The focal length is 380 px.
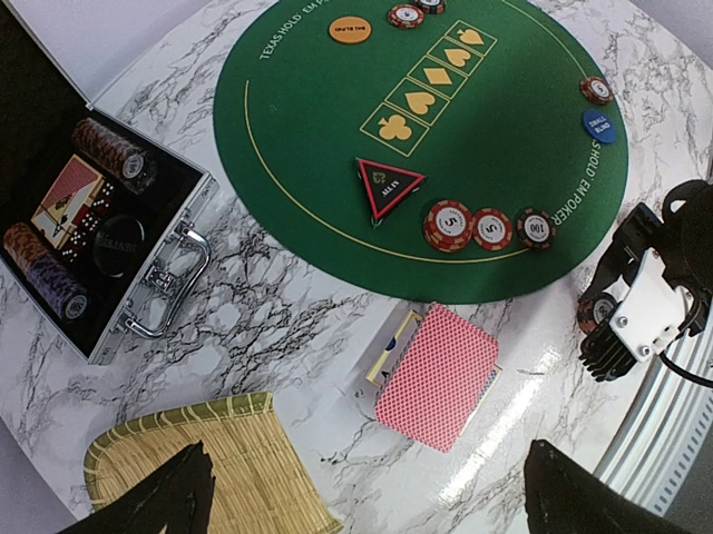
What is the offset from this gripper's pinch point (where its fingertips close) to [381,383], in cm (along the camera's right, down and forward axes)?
(1.3, 3.0, 18.7)

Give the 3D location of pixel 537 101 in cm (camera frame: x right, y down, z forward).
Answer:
(19.7, -19.6, 36.5)

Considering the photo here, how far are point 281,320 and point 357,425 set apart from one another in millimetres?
108

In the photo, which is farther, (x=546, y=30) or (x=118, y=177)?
(x=546, y=30)

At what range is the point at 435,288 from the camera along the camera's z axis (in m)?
0.316

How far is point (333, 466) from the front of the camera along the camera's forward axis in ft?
0.930

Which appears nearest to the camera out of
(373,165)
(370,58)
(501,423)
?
(501,423)

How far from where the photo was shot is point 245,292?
0.314 metres

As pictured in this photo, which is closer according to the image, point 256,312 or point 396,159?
point 256,312

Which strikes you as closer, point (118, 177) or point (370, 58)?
point (118, 177)

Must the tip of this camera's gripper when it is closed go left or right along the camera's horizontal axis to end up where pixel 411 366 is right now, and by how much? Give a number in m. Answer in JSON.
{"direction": "right", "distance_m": 0.034}

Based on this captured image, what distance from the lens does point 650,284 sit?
19.2 cm

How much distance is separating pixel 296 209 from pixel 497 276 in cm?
18.8

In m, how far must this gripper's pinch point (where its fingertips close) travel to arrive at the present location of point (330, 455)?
0.217

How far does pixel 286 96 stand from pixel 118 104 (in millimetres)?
221

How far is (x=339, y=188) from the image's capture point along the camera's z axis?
0.334 m

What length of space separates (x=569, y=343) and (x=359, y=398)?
0.650 ft

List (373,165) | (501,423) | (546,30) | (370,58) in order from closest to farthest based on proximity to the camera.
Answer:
(501,423), (373,165), (370,58), (546,30)

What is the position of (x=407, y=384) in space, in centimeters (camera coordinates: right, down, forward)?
(3.2, 8.0, 26.5)

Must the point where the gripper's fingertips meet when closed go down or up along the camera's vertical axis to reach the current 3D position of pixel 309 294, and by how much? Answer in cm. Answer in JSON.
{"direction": "up", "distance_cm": 3.7}

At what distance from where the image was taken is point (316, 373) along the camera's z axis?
300mm

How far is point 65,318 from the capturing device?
272mm

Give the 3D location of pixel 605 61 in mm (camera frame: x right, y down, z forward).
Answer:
(339, -299, 393)

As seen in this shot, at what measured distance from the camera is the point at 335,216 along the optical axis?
0.328 metres

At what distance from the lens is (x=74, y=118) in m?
0.304

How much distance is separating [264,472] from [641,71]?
68.2 centimetres

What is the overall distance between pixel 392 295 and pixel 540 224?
6.14 inches
